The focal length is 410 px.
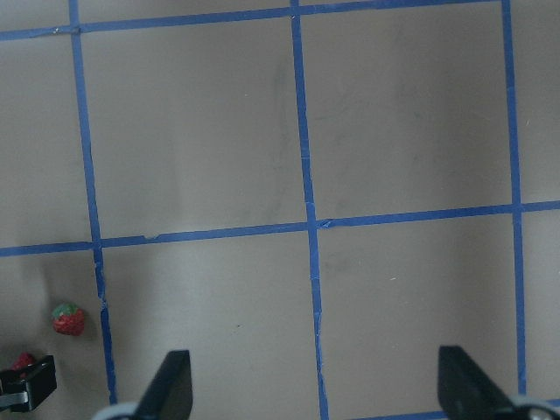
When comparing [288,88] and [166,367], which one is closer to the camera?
[166,367]

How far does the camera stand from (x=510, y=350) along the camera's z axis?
0.472 m

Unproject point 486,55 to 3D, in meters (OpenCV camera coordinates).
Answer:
(0.229, -0.175, 0.453)

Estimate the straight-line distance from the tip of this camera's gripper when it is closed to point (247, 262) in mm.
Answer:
305

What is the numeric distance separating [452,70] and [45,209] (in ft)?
1.578

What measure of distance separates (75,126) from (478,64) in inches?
17.87

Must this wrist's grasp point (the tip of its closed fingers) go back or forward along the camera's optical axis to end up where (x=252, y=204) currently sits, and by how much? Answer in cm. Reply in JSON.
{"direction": "forward", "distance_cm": 29.7}

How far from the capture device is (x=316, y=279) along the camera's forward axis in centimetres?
46.3

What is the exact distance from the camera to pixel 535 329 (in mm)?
471

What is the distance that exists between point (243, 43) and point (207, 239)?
8.71 inches

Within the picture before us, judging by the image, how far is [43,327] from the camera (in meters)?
0.459

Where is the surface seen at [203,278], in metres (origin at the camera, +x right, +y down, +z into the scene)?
(-0.088, 0.076, 0.461)

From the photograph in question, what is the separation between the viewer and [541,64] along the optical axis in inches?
17.88

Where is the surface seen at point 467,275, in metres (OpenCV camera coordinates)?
(0.214, 0.073, 0.466)

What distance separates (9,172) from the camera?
1.478ft

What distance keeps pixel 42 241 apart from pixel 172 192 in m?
0.157

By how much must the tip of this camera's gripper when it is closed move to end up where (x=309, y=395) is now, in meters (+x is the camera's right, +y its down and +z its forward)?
(0.020, 0.155, 0.309)

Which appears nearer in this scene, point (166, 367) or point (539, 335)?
point (166, 367)

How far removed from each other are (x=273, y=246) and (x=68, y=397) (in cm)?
29.3

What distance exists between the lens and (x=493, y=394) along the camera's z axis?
0.112 meters

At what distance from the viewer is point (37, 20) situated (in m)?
0.443

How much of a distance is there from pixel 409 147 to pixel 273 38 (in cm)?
19.4

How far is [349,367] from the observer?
469mm

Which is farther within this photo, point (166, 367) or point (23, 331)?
point (23, 331)

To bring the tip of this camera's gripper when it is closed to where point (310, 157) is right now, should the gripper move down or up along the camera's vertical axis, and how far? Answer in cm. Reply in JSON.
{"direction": "up", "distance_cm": 11.8}
